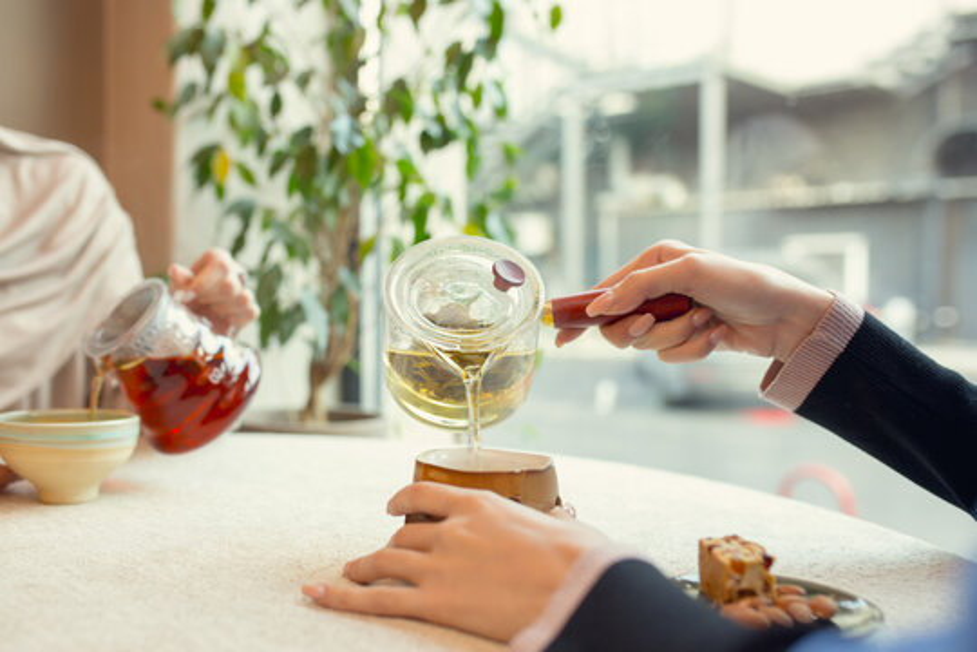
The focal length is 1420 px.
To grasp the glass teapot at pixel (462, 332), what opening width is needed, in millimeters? ~94 mm
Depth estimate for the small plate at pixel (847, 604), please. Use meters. ~0.762 m
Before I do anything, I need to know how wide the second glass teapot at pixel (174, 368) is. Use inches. ~3.1 in
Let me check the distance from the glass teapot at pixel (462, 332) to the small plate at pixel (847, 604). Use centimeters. ~27.8 cm
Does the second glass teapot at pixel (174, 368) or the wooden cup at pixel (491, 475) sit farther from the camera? the second glass teapot
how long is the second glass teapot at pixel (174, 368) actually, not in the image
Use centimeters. ~12.2 cm
